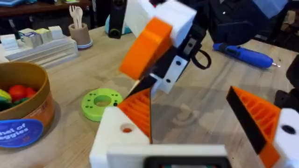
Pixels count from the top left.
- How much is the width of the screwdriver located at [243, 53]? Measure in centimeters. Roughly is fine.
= 4
